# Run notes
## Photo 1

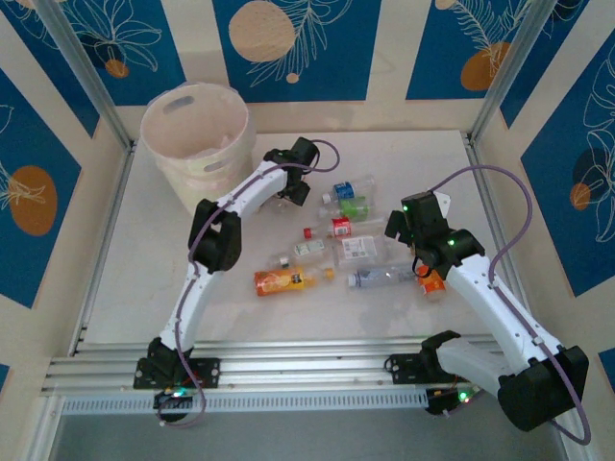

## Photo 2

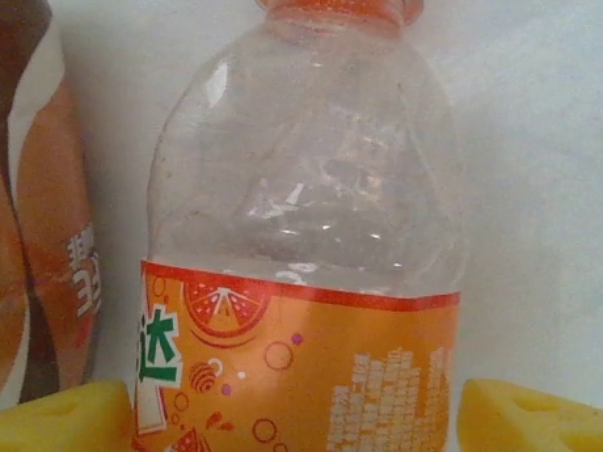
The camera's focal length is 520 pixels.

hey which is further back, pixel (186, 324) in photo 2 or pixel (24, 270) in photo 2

pixel (24, 270) in photo 2

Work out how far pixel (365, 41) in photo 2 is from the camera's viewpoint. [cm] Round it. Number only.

9

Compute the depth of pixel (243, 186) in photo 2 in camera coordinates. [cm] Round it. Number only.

8

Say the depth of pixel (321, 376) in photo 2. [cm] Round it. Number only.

7

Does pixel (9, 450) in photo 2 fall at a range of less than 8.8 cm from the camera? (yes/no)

yes

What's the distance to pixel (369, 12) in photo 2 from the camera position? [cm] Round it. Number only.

9

